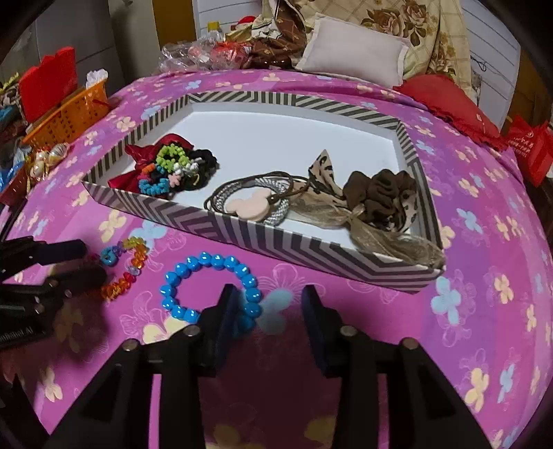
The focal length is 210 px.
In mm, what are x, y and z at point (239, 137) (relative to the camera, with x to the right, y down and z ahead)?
(-33, -119, 233)

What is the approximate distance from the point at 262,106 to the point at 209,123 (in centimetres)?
8.0

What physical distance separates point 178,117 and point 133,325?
0.29 m

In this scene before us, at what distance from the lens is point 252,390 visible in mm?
95

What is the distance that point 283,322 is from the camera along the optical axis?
0.12 m

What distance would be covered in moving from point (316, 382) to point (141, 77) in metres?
1.94

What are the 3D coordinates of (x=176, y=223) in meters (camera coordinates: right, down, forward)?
(-0.068, -0.009, 0.148)

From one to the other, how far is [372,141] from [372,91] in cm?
24.3

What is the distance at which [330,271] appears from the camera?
131mm

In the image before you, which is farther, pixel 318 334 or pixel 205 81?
pixel 205 81

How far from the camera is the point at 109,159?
18.8 centimetres

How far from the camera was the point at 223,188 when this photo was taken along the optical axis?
0.17 m

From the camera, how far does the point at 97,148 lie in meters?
0.28

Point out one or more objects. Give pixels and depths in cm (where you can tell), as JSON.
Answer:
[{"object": "bead string", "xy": [118, 283]}, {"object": "blue bead bracelet", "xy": [180, 273]}, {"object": "orange basket", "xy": [69, 114]}, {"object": "red cushion", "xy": [449, 104]}, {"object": "striped box", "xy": [277, 238], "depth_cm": 11.8}, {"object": "pillow", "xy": [353, 52]}]

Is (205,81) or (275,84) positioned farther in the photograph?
(205,81)

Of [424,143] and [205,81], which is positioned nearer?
[424,143]

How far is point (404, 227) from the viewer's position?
120mm

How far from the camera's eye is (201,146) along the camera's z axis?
22.7 centimetres
